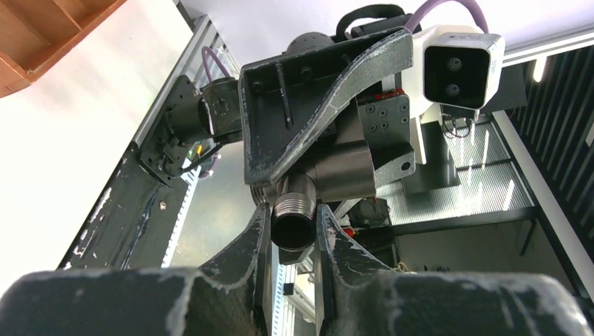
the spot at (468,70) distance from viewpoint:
0.6 feet
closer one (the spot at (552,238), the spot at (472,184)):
the spot at (552,238)
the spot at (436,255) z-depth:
13.1 feet
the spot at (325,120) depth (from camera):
0.5 feet
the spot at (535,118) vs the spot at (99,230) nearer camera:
the spot at (99,230)
